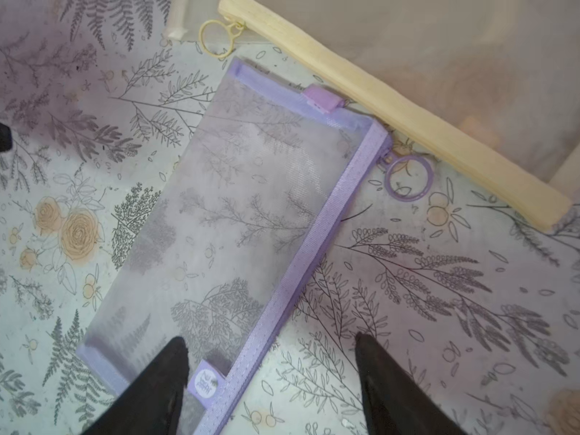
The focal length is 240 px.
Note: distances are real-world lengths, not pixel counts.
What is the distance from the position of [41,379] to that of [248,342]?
0.176 m

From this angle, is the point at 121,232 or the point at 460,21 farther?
the point at 121,232

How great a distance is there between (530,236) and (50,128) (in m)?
0.356

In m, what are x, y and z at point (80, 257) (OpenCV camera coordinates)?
(-0.169, 0.030, 0.183)

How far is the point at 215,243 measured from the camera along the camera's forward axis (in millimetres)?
166

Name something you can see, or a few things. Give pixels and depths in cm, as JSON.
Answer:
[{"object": "pouch", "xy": [246, 226], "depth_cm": 16.3}]

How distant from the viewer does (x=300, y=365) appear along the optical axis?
0.491ft

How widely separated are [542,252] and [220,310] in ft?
0.593

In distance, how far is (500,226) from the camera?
5.49 inches

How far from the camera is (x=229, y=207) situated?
16.7 centimetres

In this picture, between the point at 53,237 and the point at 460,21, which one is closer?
the point at 460,21

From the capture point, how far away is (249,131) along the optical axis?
17.0 cm

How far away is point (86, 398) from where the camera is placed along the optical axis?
6.70 inches

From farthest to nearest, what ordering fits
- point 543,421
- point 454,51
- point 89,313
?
point 89,313
point 454,51
point 543,421

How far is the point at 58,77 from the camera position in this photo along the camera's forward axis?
0.676 ft

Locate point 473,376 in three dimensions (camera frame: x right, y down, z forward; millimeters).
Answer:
(93, 76, 135)

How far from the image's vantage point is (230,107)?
0.174 m

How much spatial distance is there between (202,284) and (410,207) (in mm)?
141
